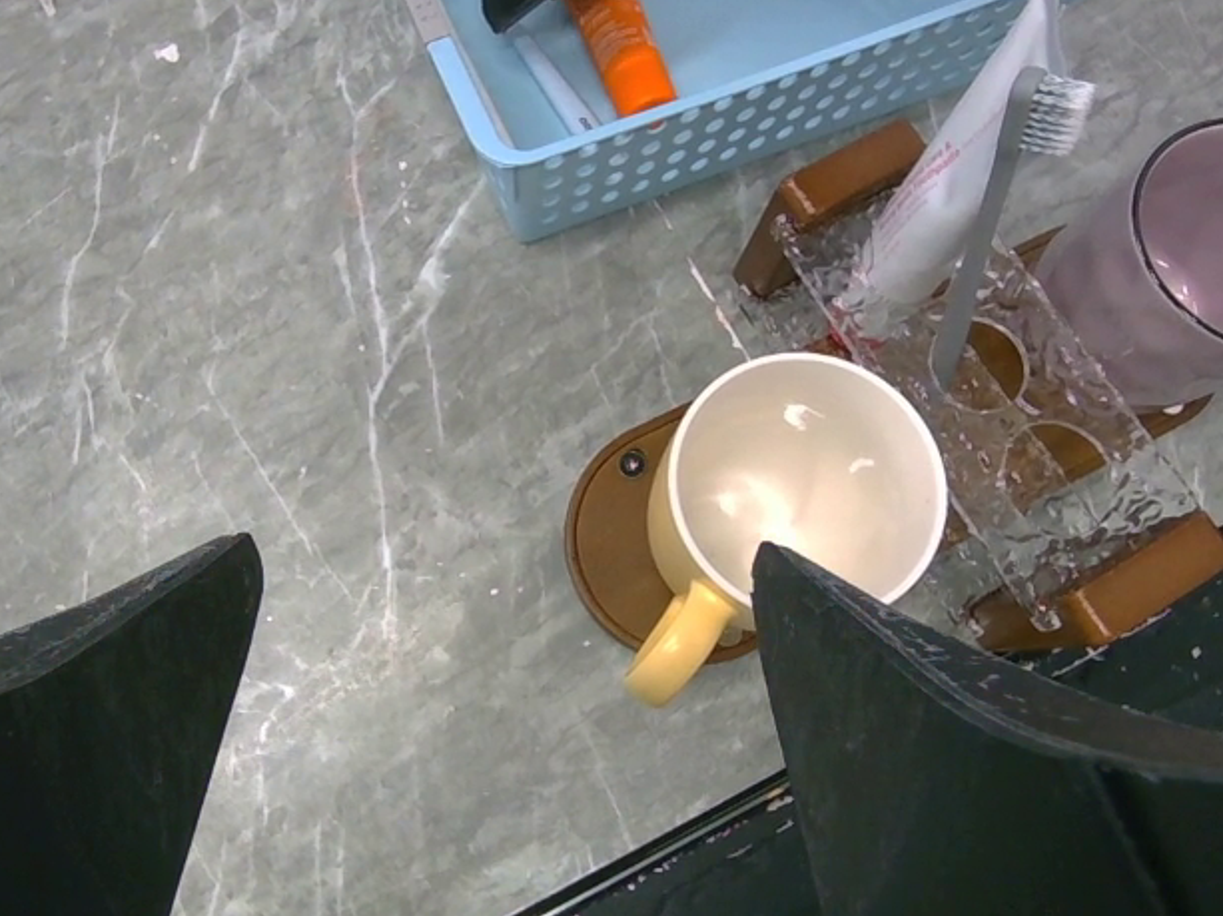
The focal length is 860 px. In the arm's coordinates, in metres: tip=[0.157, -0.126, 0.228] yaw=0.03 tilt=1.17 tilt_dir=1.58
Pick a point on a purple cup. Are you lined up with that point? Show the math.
Purple cup: pixel (1214, 278)
Where the gripper would land, going straight down: (501, 646)
Error right in the picture: about 0.291 m
Error up in the picture: about 0.148 m
Picture right, in the arm's axes = (cos(yaw), sin(yaw)) = (cos(0.03), sin(0.03)) = (1.000, 0.030)
Picture up, in the arm's axes = (-sin(yaw), cos(yaw)) = (-0.030, 1.000)
Move = error right * picture right + error up * picture up = 0.291 * (1.000, 0.030) + 0.148 * (-0.030, 1.000) = (0.287, 0.157) m
Goal = tip + move = (0.157, -0.126) + (0.287, 0.157) = (0.444, 0.031) m
Distance to move = sqrt(0.287^2 + 0.157^2) = 0.327 m
Lined up (within 0.02 m)? 0.327 >= 0.02, so no
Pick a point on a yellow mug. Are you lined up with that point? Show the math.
Yellow mug: pixel (803, 467)
Where the gripper would land, going straight down: (501, 646)
Error right in the picture: about 0.108 m
Error up in the picture: about 0.060 m
Picture right, in the arm's axes = (cos(yaw), sin(yaw)) = (cos(0.03), sin(0.03)) = (1.000, 0.030)
Picture up, in the arm's axes = (-sin(yaw), cos(yaw)) = (-0.030, 1.000)
Move = error right * picture right + error up * picture up = 0.108 * (1.000, 0.030) + 0.060 * (-0.030, 1.000) = (0.106, 0.063) m
Goal = tip + move = (0.157, -0.126) + (0.106, 0.063) = (0.263, -0.063) m
Distance to move = sqrt(0.106^2 + 0.063^2) = 0.123 m
Lined up (within 0.02 m)? 0.123 >= 0.02, so no
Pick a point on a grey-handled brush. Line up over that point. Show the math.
Grey-handled brush: pixel (1048, 104)
Where the gripper would land, going straight down: (501, 646)
Error right in the picture: about 0.124 m
Error up in the picture: about 0.111 m
Picture right, in the arm's axes = (cos(yaw), sin(yaw)) = (cos(0.03), sin(0.03)) = (1.000, 0.030)
Picture up, in the arm's axes = (-sin(yaw), cos(yaw)) = (-0.030, 1.000)
Move = error right * picture right + error up * picture up = 0.124 * (1.000, 0.030) + 0.111 * (-0.030, 1.000) = (0.121, 0.115) m
Goal = tip + move = (0.157, -0.126) + (0.121, 0.115) = (0.278, -0.011) m
Distance to move = sqrt(0.121^2 + 0.115^2) = 0.167 m
Lined up already (within 0.02 m)? 0.167 >= 0.02, so no
